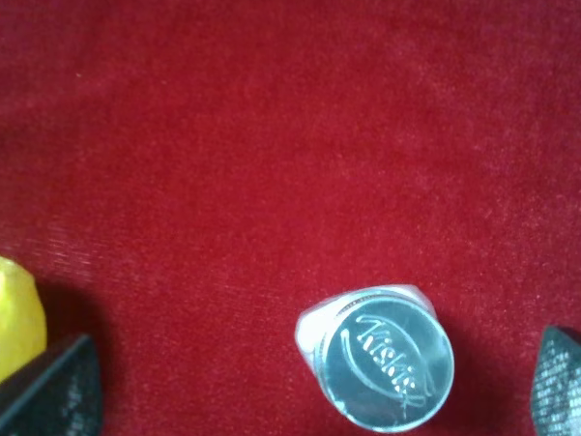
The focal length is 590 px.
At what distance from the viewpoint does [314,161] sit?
23.4cm

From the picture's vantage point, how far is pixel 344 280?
0.742 ft

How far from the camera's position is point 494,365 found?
221 mm

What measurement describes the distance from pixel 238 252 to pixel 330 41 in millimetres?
94

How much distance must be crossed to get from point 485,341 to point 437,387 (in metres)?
0.096

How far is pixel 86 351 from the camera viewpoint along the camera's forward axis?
0.339 feet

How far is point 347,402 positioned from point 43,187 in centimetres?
15.7

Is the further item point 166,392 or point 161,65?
point 161,65

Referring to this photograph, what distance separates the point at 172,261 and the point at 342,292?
67mm

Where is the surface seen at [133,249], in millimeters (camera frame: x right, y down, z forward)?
(-61, 12, 229)

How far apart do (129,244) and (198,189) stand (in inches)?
1.34

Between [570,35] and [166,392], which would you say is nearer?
[166,392]

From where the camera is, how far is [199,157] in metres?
0.235

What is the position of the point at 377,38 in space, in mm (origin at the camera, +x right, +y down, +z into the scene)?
(36, -74, 243)

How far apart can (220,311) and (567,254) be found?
5.31 inches

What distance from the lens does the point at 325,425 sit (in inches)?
8.60

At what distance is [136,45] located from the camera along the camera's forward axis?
244mm

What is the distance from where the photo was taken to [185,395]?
0.725 ft

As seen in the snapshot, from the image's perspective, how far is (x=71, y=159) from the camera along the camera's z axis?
236 mm

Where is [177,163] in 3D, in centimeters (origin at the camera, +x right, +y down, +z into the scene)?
(-4.5, -2.1, 23.5)
